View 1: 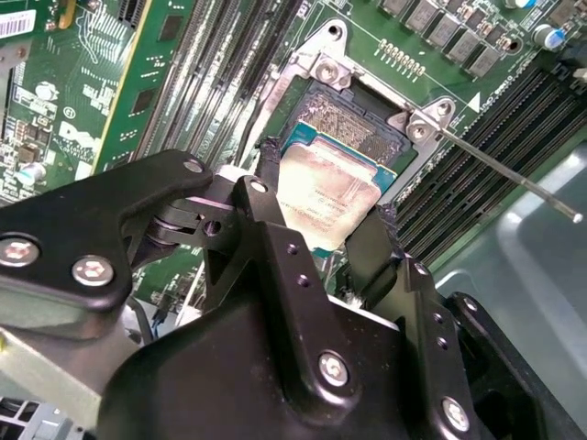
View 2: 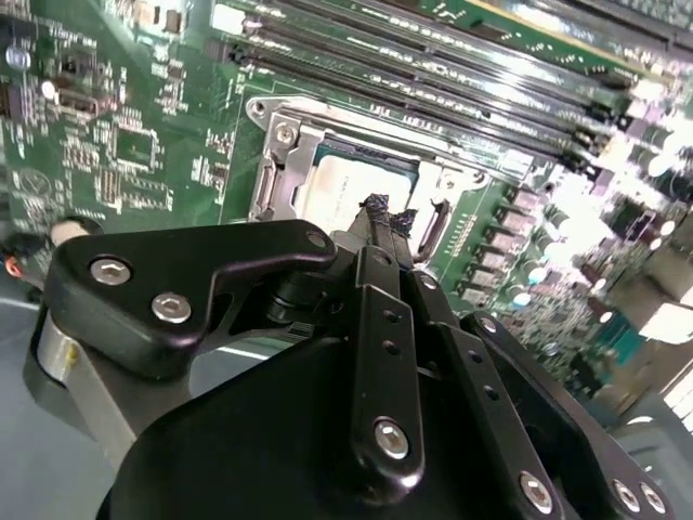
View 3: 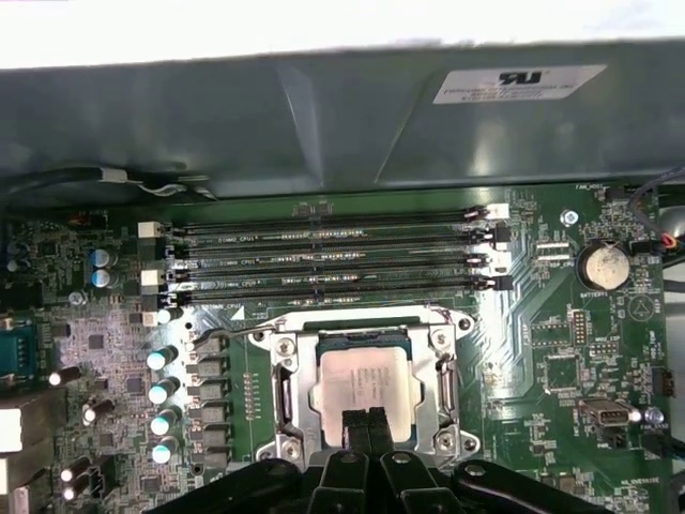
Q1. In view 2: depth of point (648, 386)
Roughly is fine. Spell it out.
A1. twenty-one centimetres

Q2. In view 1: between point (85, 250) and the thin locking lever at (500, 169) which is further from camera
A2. the thin locking lever at (500, 169)

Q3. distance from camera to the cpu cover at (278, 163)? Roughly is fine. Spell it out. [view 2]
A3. seventeen centimetres

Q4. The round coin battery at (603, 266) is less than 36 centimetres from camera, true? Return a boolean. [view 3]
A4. true

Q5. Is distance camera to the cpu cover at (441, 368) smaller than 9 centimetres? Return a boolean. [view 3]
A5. false

